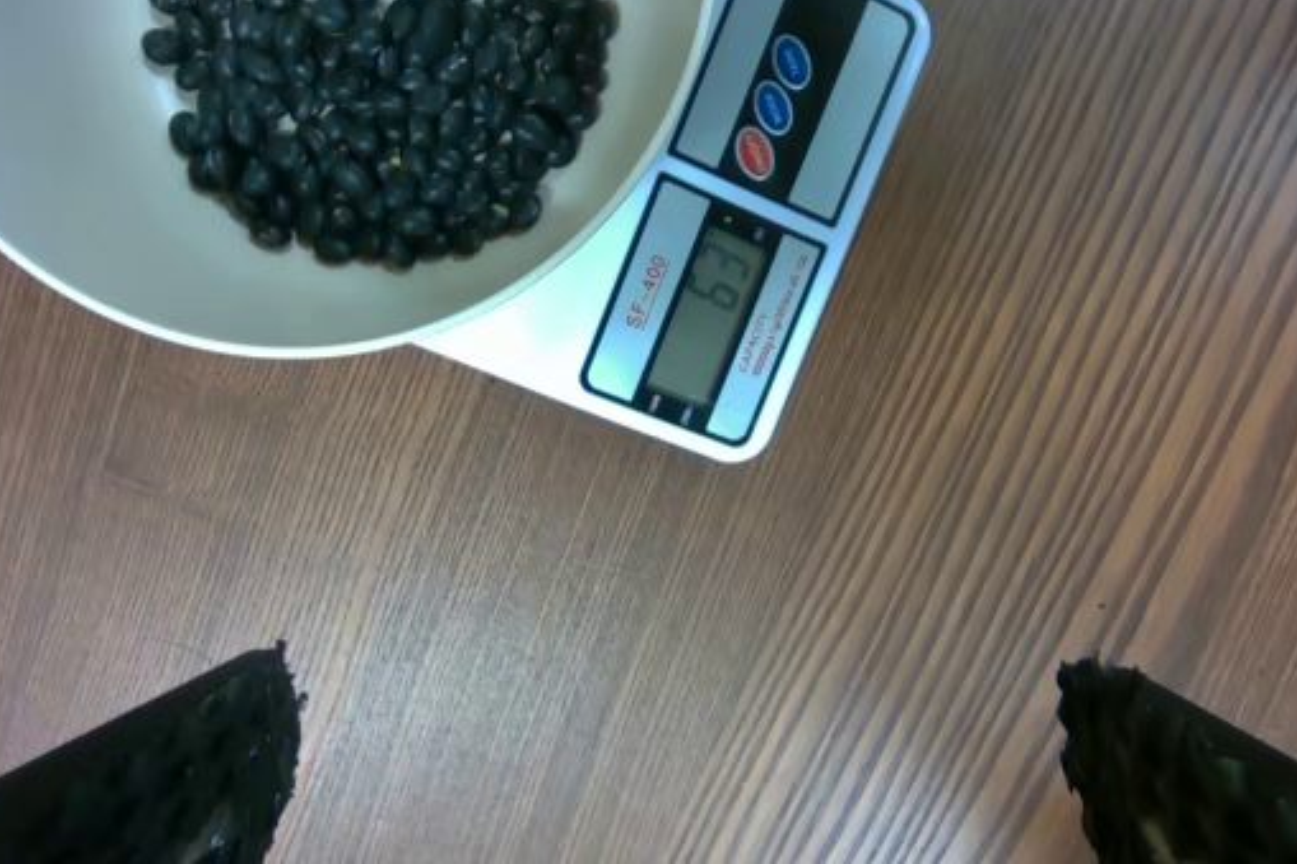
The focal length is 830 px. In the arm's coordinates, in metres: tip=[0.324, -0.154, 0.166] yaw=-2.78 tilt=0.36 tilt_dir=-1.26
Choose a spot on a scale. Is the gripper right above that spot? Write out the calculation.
Scale: at (661, 332)
Spot straight below the gripper: (688, 460)
Offset right in the image ≈ -0.009 m
Offset up in the image ≈ 0.042 m
Image right, in the arm's axes = (cos(yaw), sin(yaw)) = (cos(-2.78), sin(-2.78)) = (-0.935, -0.354)
Image up, in the arm's axes = (-sin(yaw), cos(yaw)) = (0.354, -0.935)
Move = offset right · image right + offset up · image up = -0.009 · (-0.935, -0.354) + 0.042 · (0.354, -0.935) = (0.023, -0.036) m
New position = tip + move = (0.324, -0.154) + (0.023, -0.036) = (0.347, -0.190) m
Distance to move = √(0.023² + (-0.036)²) = 0.043 m
Lined up (within 0.02 m)? 0.043 ≥ 0.02, so no
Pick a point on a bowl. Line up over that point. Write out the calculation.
Bowl: at (31, 103)
Spot straight below the gripper: (688, 460)
Offset right in the image ≈ -0.149 m
Offset up in the image ≈ 0.093 m
Image right, in the arm's axes = (cos(yaw), sin(yaw)) = (cos(-2.78), sin(-2.78)) = (-0.935, -0.354)
Image up, in the arm's axes = (-sin(yaw), cos(yaw)) = (0.354, -0.935)
Move = offset right · image right + offset up · image up = -0.149 · (-0.935, -0.354) + 0.093 · (0.354, -0.935) = (0.172, -0.034) m
New position = tip + move = (0.324, -0.154) + (0.172, -0.034) = (0.496, -0.188) m
Distance to move = √(0.172² + (-0.034)²) = 0.175 m
Lined up already (within 0.02 m)? 0.175 ≥ 0.02, so no
